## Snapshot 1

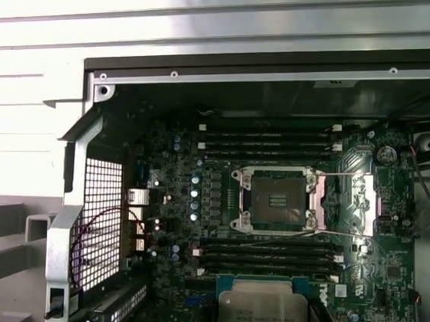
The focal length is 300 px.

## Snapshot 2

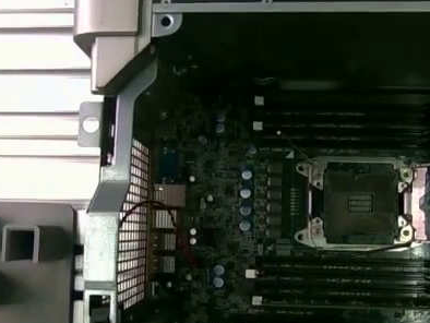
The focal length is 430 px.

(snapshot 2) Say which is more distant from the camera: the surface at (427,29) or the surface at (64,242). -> surface at (64,242)
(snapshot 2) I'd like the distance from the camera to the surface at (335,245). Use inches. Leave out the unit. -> 13.2
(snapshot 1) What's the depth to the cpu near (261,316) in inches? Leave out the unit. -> 5.2
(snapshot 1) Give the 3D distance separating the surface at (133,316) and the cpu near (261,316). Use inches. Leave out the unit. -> 8.0
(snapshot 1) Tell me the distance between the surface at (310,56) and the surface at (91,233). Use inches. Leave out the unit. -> 8.6
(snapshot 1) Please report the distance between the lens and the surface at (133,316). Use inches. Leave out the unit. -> 11.4
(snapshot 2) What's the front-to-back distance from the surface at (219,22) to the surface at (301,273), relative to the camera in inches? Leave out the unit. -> 4.0
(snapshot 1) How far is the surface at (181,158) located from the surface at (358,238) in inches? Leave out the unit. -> 8.3
